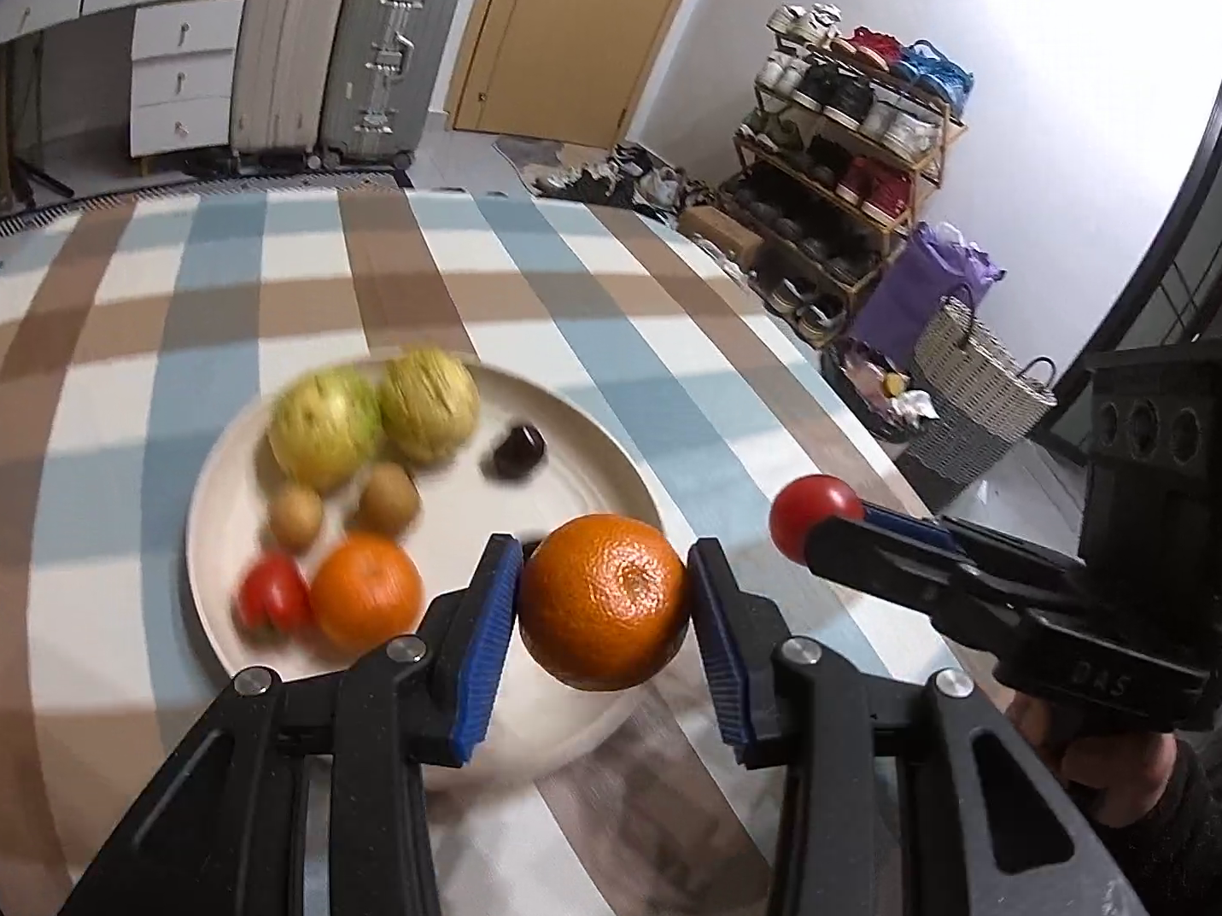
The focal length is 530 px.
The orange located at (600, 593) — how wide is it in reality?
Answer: 1.5 inches
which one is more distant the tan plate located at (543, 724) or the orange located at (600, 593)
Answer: the tan plate
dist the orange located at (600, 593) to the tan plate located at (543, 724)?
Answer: 3.8 inches
